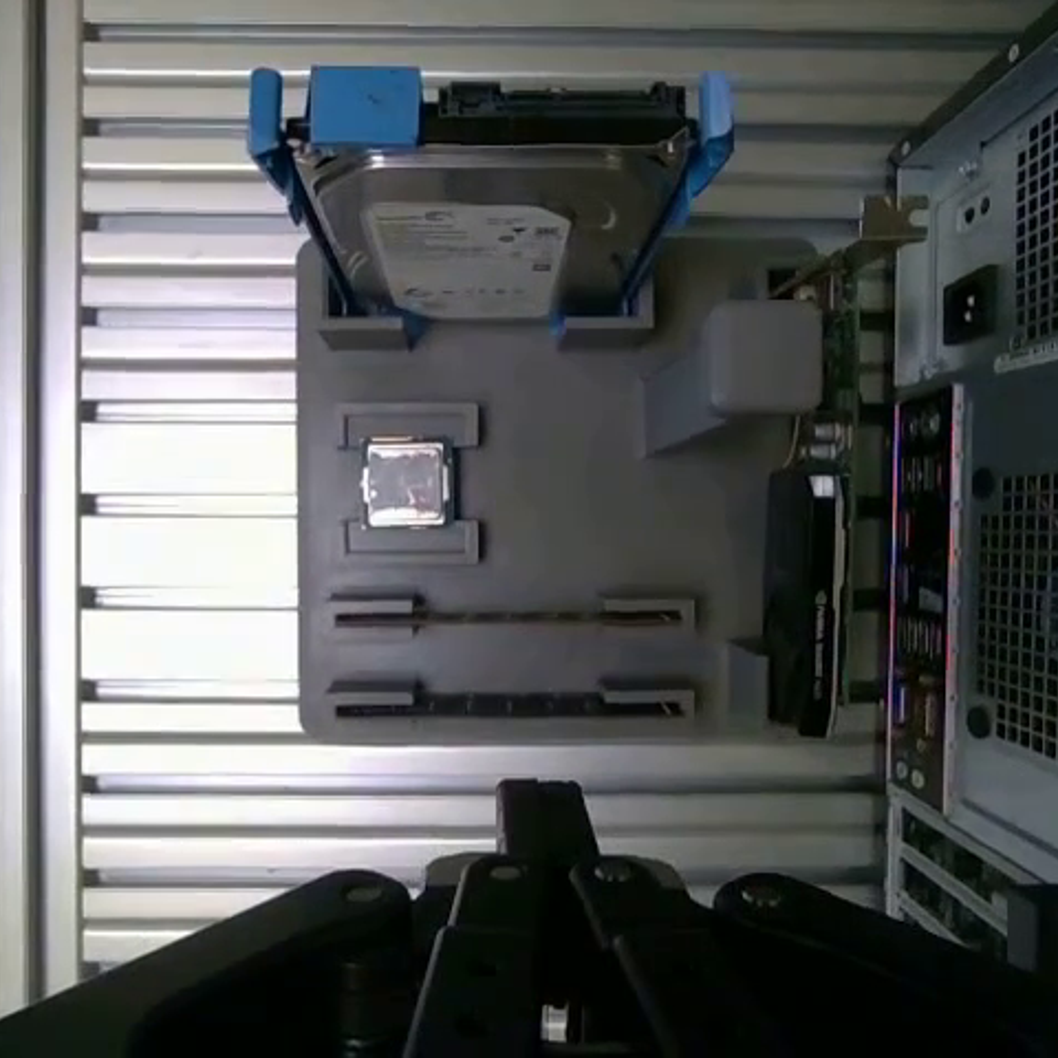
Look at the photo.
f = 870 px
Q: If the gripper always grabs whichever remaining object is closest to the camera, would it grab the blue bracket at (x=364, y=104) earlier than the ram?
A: yes
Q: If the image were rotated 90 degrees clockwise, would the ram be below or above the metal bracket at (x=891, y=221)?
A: above
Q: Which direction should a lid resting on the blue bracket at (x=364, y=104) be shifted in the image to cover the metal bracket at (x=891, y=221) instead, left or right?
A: right
